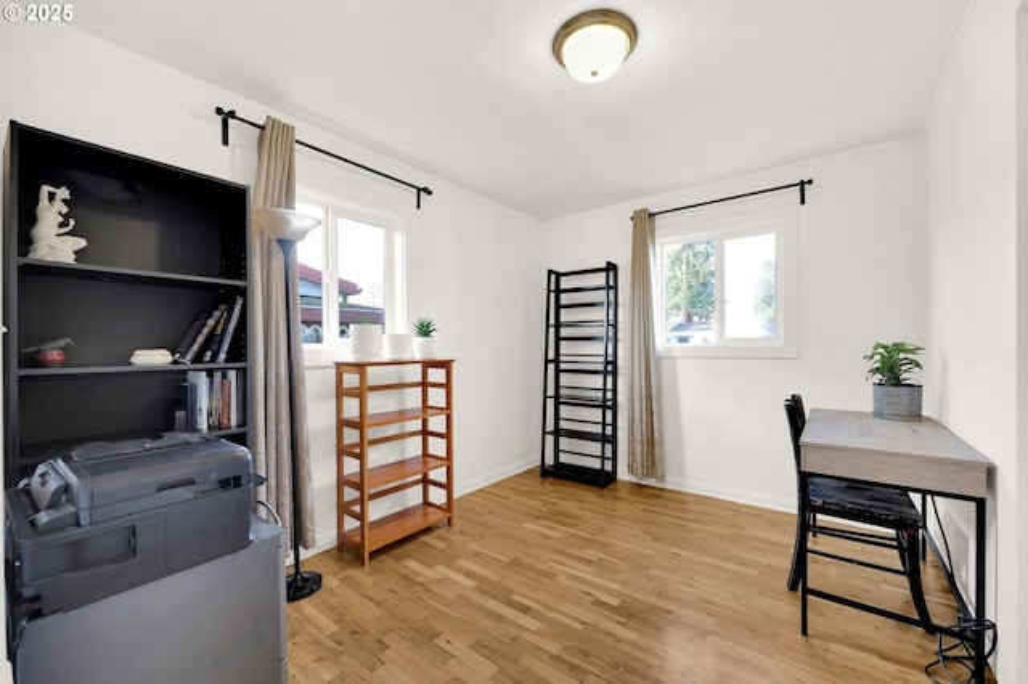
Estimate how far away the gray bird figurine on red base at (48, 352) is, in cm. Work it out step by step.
Edge pixels: (23, 355), (75, 343)
True size ≈ 19.1 cm
Size in pixels = sqrt((75 - 23)^2 + (355 - 343)^2) = 53 px
Focal length ≈ 450 px
Distance from the camera = focal length * true size / size in pixels = 450 * 19.1 / 53 = 162.2 cm
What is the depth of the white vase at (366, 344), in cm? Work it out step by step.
Edge pixels: (366, 323), (366, 360)
True size ≈ 21.9 cm
Size in pixels = 360 - 323 = 37 px
Distance from the camera = focal length * true size / size in pixels = 450 * 21.9 / 37 = 266.4 cm
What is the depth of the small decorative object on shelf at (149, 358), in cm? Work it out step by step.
Edge pixels: (129, 359), (173, 356)
True size ≈ 18.0 cm
Size in pixels = sqrt((173 - 129)^2 + (359 - 356)^2) = 44 px
Distance from the camera = focal length * true size / size in pixels = 450 * 18.0 / 44 = 184.1 cm
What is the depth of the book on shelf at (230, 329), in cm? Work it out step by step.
Edge pixels: (241, 297), (219, 363)
True size ≈ 31.4 cm
Size in pixels = sqrt((241 - 219)^2 + (363 - 297)^2) = 70 px
Distance from the camera = focal length * true size / size in pixels = 450 * 31.4 / 70 = 201.9 cm
